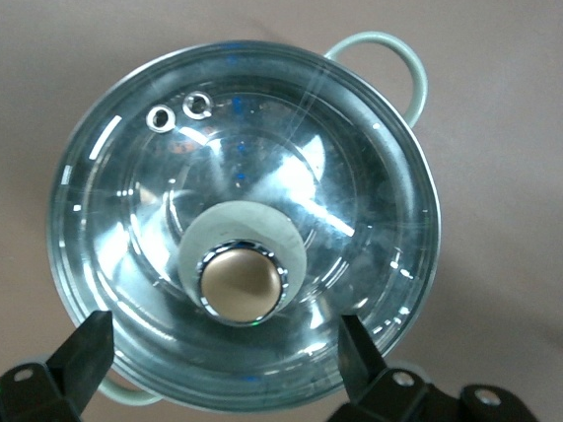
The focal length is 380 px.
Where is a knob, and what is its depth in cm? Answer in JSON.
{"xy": [244, 282], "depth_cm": 17.5}
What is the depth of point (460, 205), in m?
0.368
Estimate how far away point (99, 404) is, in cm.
40.9
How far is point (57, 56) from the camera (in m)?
0.336
